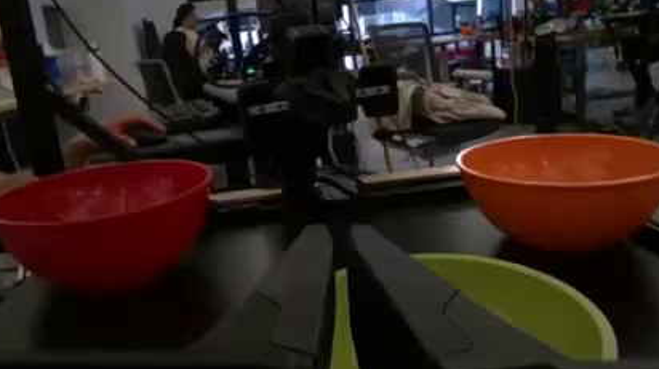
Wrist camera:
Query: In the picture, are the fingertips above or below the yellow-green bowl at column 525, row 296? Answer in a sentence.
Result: The fingertips appear above the yellow-green bowl at column 525, row 296 in the picture.
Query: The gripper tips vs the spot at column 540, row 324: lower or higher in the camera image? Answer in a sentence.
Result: The gripper tips are higher in the camera image.
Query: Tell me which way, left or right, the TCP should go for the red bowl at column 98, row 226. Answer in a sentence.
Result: The side of the gripper that the red bowl at column 98, row 226 is on is the left.
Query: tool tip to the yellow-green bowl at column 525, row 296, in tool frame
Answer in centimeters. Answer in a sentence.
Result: The TCP reaches the yellow-green bowl at column 525, row 296 after a tool-frame translation of 15.1 centimeters right, 15.4 centimeters down and 19.9 centimeters forward.
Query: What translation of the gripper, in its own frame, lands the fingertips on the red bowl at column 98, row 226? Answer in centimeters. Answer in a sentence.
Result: Using the gripper's own axes, the move from the fingertips to the red bowl at column 98, row 226 is 18.3 centimeters left, 17.1 centimeters down and 32.9 centimeters forward.
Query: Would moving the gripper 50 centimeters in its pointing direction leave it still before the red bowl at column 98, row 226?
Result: no
